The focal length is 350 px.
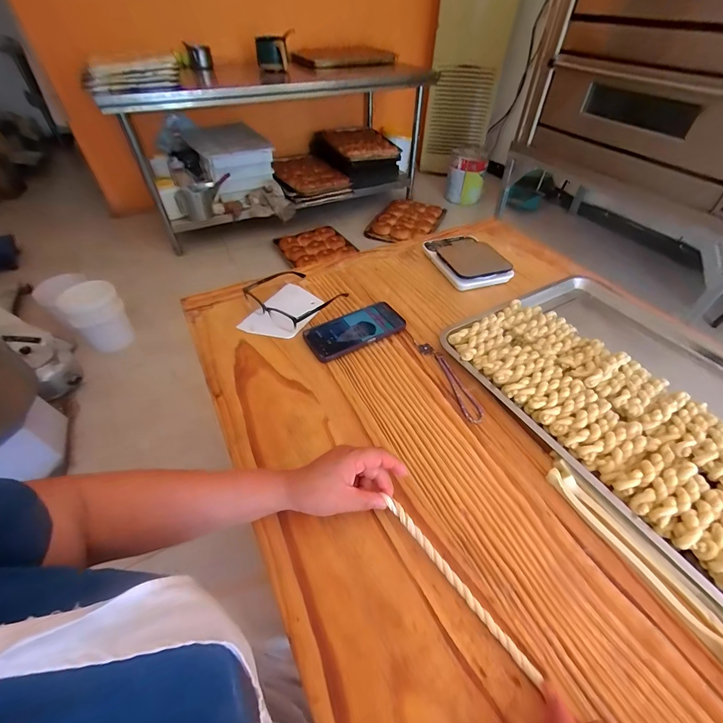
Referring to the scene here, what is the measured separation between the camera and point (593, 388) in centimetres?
47.4

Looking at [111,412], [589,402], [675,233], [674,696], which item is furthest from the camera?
[675,233]

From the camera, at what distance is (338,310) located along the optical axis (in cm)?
64.5

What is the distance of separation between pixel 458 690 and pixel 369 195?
2.419 metres

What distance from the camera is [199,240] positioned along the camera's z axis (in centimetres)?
213.9

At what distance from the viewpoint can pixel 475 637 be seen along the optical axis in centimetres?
32.0

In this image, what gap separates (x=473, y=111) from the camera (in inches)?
86.82

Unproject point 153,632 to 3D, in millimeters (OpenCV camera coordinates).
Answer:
(-133, 173, 226)

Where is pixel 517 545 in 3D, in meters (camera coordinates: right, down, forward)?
(0.164, 0.194, 0.374)

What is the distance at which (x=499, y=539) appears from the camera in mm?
378

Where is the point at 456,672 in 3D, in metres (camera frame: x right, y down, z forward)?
(0.081, 0.266, 0.303)

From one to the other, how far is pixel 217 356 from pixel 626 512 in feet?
1.854

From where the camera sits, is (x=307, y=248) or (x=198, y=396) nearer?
(x=198, y=396)

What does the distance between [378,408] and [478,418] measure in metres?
0.134

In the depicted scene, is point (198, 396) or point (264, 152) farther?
point (264, 152)

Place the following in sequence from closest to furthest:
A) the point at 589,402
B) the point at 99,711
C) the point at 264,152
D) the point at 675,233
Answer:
the point at 99,711, the point at 589,402, the point at 675,233, the point at 264,152

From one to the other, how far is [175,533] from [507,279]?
65.1 centimetres

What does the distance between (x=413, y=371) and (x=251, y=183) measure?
222.3 cm

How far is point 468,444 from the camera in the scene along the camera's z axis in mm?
452

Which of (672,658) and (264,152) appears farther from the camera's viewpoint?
(264,152)

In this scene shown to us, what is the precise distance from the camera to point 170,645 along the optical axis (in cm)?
22.5

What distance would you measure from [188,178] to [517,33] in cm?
210.8

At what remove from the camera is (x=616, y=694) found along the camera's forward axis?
0.293 metres
